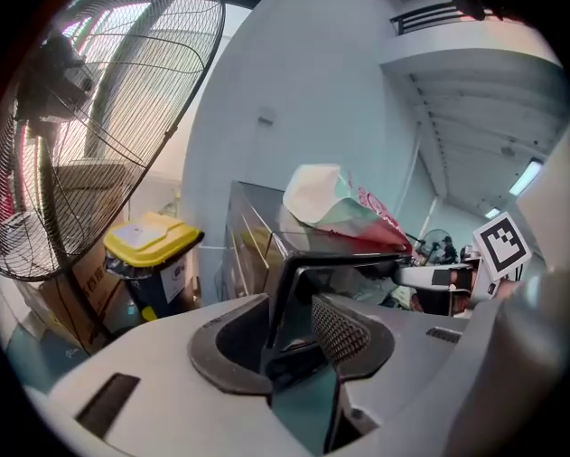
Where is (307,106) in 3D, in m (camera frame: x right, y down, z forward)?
(0.137, -0.768, 0.681)

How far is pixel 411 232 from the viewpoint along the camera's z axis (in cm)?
262.4

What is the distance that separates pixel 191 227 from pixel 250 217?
669 millimetres

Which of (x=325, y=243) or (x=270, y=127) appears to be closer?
(x=325, y=243)

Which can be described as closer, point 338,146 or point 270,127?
point 270,127

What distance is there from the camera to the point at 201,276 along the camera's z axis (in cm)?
69.7

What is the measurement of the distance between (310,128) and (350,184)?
85.4cm

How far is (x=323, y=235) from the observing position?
0.485ft

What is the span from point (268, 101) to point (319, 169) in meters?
0.77

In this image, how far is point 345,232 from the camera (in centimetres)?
15.7

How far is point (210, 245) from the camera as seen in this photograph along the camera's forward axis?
0.66 m

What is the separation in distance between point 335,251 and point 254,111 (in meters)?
0.84

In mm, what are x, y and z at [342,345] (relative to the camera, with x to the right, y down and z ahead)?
(32, 67, 60)

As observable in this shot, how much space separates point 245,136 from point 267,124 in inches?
5.78

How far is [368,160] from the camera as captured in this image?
41.58 inches

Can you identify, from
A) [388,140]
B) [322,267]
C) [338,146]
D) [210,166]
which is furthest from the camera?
[388,140]

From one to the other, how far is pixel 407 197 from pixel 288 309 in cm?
300.2

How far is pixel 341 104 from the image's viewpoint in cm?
74.2

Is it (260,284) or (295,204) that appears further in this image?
(295,204)

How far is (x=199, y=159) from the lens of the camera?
0.60 m

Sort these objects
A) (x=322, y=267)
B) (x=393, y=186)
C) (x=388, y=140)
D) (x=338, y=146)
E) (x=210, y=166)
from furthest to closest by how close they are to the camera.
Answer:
(x=393, y=186) → (x=388, y=140) → (x=338, y=146) → (x=210, y=166) → (x=322, y=267)

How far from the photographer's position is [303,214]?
0.554ft

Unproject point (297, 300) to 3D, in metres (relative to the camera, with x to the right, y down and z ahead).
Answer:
(0.010, 0.060, 0.105)
